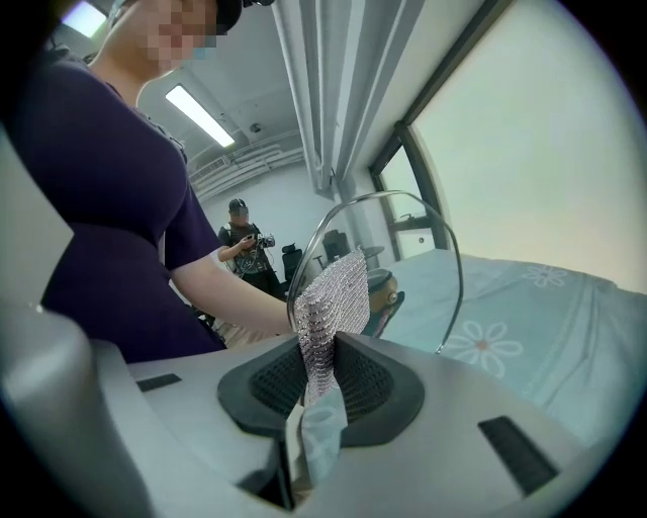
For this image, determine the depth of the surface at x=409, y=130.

0.959 m

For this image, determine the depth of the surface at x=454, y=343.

0.225 m

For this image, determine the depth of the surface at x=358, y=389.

0.072 m

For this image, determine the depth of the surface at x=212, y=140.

1.824 m

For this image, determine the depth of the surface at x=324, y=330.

0.085 m

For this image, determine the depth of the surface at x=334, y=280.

0.105 m

